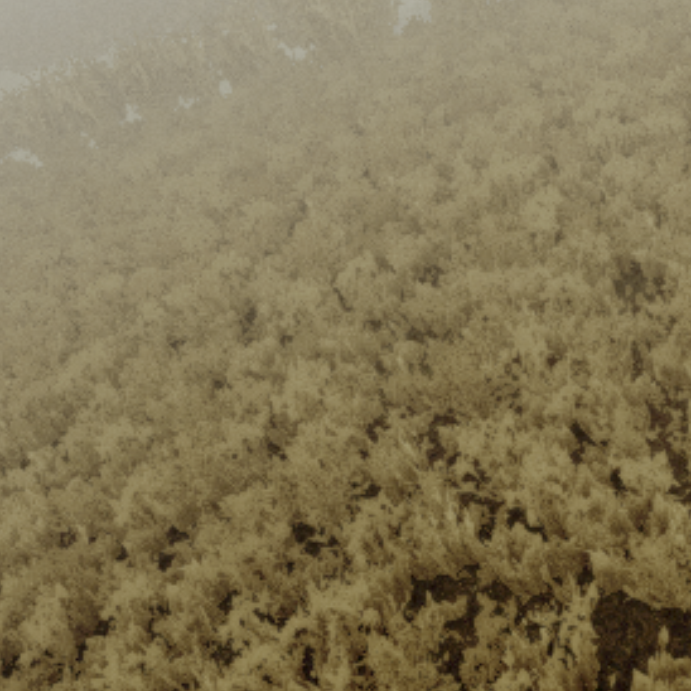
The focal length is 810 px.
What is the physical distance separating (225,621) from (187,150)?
988 centimetres

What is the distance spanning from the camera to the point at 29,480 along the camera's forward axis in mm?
8332

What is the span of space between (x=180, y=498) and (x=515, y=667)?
3.30 m

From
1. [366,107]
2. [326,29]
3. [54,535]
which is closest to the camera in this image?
[54,535]

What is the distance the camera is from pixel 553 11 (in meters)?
12.9

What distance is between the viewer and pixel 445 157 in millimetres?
10357

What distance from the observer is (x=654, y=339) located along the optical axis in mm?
6572

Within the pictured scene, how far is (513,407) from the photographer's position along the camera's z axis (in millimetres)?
6509

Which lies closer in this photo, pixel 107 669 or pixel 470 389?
pixel 107 669

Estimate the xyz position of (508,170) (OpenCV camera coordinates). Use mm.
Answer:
(1837, -1993, 8741)

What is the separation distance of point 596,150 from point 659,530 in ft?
18.6

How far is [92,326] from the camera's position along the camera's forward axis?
1028 centimetres

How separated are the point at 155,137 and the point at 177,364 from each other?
909cm

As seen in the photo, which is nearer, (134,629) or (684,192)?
(134,629)

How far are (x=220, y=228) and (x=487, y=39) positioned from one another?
5.48 metres

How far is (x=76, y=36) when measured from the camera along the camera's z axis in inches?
1207

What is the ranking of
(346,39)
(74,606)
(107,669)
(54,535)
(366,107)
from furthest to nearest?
(346,39) → (366,107) → (54,535) → (74,606) → (107,669)

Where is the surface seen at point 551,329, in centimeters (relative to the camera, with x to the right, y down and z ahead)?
(186, -18, 717)

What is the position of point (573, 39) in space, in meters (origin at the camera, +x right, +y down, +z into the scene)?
(3.49, -4.69, 11.44)

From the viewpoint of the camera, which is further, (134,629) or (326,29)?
(326,29)

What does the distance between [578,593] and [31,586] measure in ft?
13.4

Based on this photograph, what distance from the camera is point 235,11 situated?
1988 cm
